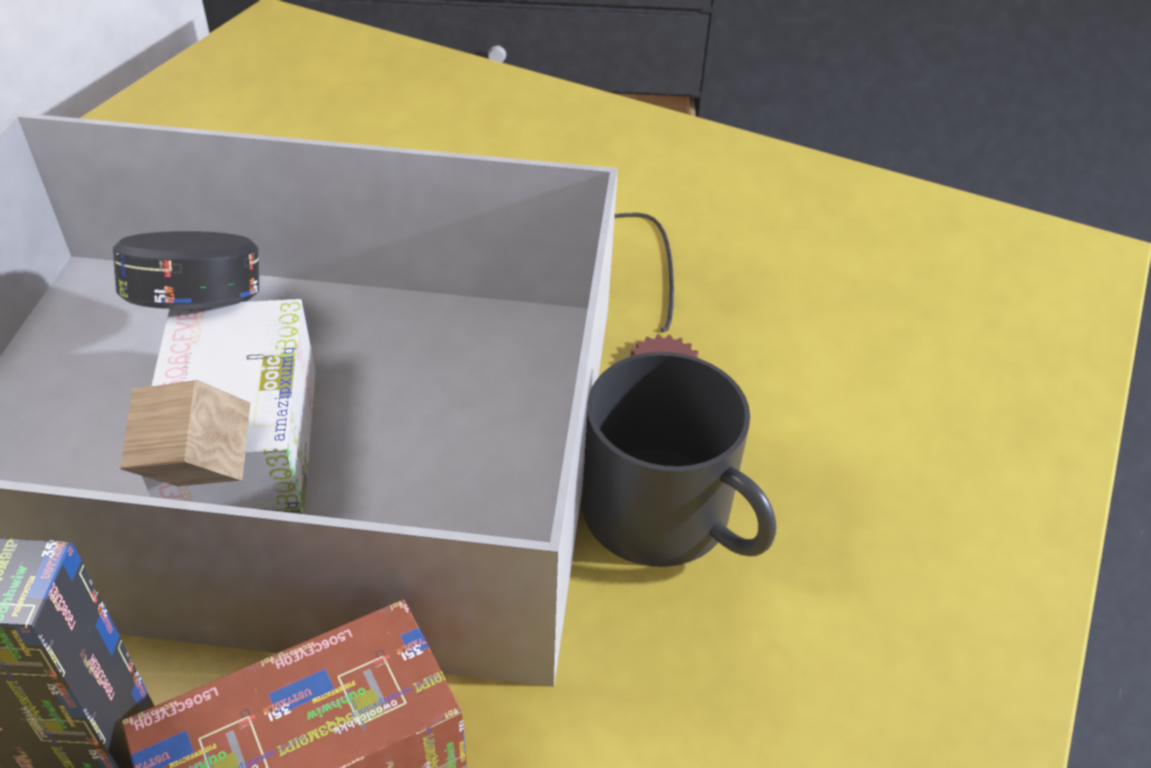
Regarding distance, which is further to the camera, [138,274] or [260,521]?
[138,274]

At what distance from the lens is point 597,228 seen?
718mm

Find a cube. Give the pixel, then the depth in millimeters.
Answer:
[186,433], 538 millimeters

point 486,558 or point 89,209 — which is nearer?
point 486,558

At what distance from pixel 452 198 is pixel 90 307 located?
270mm

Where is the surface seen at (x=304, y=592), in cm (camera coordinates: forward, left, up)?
(52.6, 13.2, -10.2)

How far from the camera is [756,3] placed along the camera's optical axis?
263.8 centimetres

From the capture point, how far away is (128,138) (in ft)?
2.33

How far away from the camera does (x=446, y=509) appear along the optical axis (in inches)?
25.14

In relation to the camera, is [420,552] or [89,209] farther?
[89,209]

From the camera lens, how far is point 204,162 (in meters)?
0.72

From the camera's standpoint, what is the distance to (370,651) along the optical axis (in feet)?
1.59

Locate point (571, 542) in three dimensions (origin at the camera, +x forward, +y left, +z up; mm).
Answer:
(591, 2, -87)

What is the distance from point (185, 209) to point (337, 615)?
13.78 inches

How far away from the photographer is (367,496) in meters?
0.64

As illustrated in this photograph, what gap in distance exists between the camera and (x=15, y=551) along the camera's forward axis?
0.41m

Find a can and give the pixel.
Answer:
[186,270]

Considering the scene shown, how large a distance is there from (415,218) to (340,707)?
36.4 centimetres

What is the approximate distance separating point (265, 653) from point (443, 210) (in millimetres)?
309
